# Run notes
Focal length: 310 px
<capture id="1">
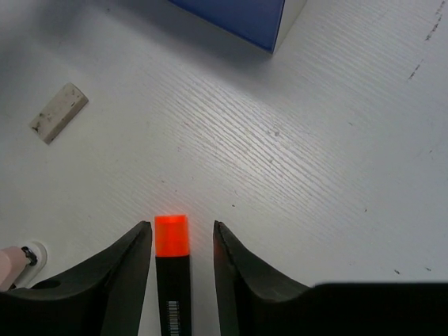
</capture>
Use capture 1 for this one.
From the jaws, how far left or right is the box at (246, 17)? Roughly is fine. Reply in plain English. Just about 43 millimeters right.
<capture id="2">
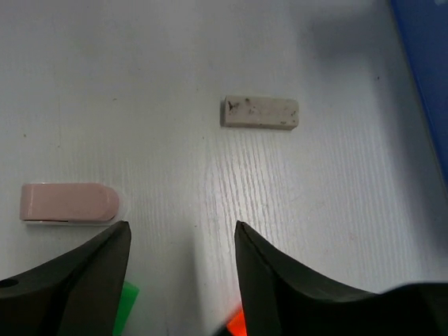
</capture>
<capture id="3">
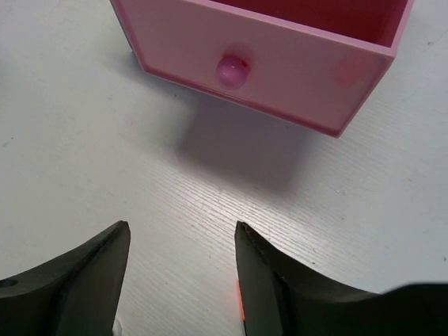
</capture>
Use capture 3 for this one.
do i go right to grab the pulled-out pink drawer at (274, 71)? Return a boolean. true
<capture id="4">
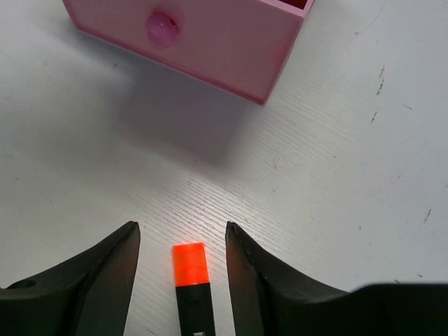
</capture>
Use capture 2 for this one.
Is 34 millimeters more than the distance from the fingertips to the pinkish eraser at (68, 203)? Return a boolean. false
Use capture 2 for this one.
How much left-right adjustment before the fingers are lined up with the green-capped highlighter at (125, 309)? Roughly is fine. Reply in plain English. Something like 39 millimeters left.
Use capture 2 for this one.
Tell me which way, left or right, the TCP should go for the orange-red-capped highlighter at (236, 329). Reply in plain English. Should be right.
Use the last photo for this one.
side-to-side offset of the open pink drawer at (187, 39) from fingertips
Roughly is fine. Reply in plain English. Approximately 1 millimeter right.
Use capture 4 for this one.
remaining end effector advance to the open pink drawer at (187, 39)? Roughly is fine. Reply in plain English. Approx. 108 millimeters.
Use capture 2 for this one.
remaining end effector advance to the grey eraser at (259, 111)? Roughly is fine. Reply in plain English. 106 millimeters or so.
